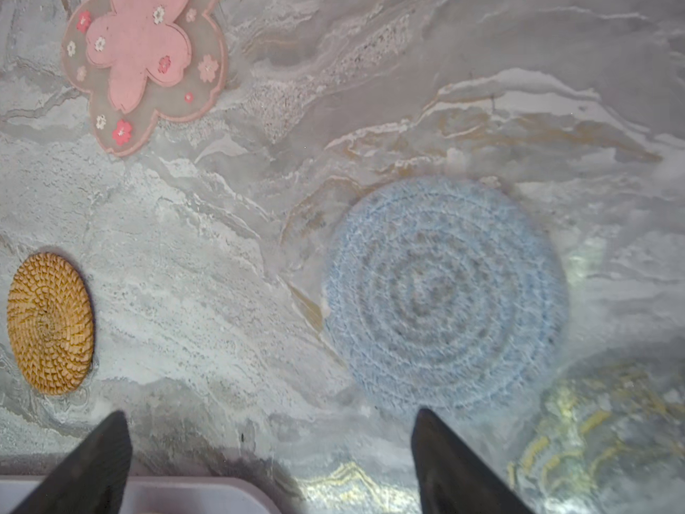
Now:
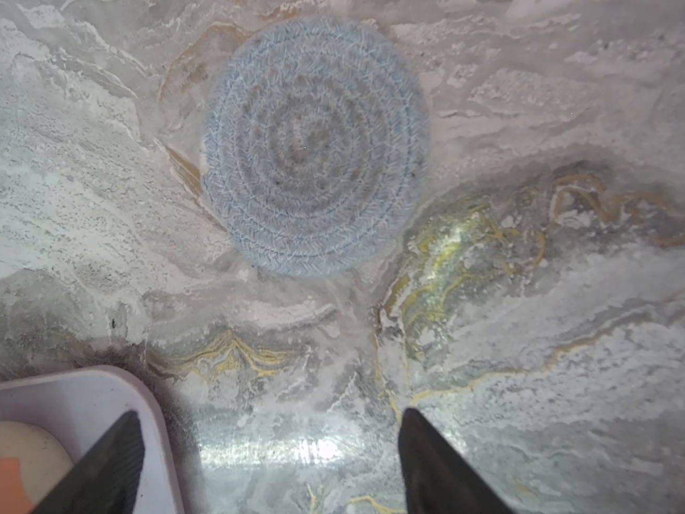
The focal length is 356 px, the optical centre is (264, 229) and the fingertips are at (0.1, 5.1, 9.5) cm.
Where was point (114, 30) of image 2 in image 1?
[240, 180]
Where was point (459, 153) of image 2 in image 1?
[604, 317]
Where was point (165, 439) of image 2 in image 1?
out of view
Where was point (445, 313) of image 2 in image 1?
[596, 485]
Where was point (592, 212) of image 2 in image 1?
out of view
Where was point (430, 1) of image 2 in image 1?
[559, 160]
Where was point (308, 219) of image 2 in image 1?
[433, 371]
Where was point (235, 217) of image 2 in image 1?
[357, 360]
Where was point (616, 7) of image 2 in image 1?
out of view
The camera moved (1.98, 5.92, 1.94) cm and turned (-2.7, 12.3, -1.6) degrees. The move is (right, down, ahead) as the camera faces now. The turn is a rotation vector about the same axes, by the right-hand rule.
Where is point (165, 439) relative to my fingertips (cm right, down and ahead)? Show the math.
Match in image 1: out of view, so can't triangulate
Estimated depth ≈ 18.3 cm
Right of the camera ≈ -5.1 cm
Down from the camera ≈ 10.1 cm
Offset = (right, down, depth) - fingertips = (-5.1, 10.1, 18.3) - (0.1, 5.1, 9.5) = (-5.2, 5.0, 8.8) cm
Between the fingers? no
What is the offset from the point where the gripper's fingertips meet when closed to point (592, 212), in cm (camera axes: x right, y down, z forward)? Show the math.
Match in image 1: out of view, so can't triangulate
Estimated depth ≈ 14.1 cm
Right of the camera = (x - centre x) × depth / focal length = (592 - 264) × 14.1 / 356 = 13.0 cm
Down from the camera = (y - centre y) × depth / focal length = (212 - 229) × 14.1 / 356 = -0.7 cm
Offset = (right, down, depth) - fingertips = (13.0, -0.7, 14.1) - (0.1, 5.1, 9.5) = (12.9, -5.8, 4.6) cm
Between the fingers? no
